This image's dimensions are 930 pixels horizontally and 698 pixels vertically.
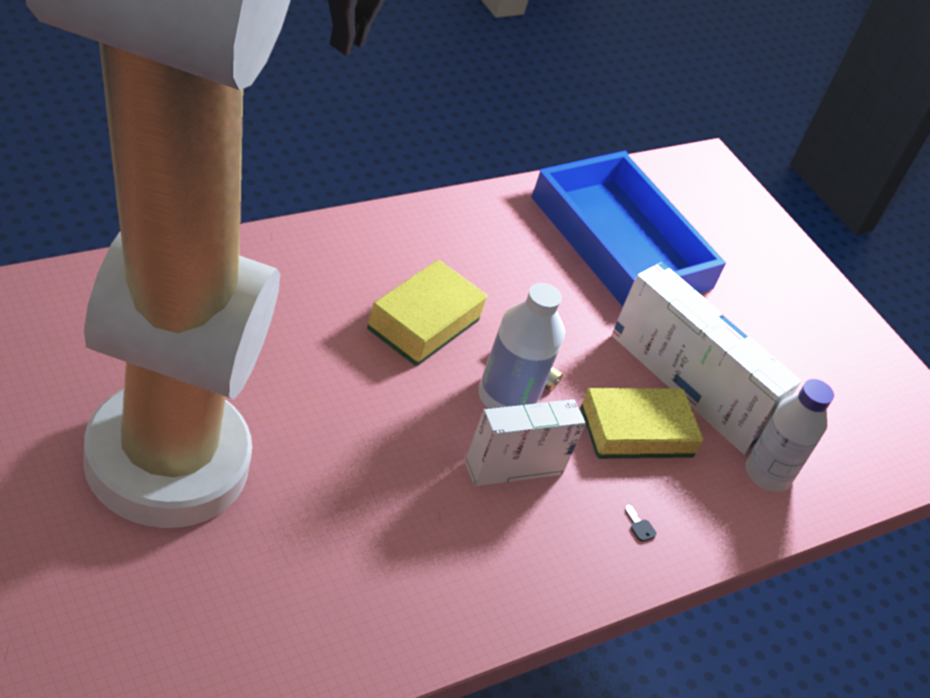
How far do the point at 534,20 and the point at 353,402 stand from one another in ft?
7.16

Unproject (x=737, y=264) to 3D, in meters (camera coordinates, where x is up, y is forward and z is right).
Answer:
(0.095, 1.557, 0.309)

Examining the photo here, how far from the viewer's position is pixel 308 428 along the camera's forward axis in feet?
4.10

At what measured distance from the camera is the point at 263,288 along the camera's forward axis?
102.2cm

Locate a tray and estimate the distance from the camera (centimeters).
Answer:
(624, 224), 155.6 centimeters

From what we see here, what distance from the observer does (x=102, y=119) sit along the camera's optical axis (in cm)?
267.9

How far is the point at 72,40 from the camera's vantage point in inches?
111.37

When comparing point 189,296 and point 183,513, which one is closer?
point 189,296

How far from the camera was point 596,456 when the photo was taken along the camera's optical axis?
1307mm

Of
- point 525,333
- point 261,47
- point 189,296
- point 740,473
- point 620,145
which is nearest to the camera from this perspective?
point 261,47

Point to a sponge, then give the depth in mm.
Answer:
(640,423), 1311 mm

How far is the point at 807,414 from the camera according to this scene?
1.26m

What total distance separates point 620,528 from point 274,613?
1.089 feet

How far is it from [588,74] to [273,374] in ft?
6.75

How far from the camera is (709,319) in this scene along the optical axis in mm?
1344

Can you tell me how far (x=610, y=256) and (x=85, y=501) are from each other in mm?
608

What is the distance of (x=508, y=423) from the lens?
47.50 inches

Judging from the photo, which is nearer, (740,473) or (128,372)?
(128,372)

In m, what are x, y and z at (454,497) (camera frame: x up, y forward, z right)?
(-0.133, 1.234, -0.009)
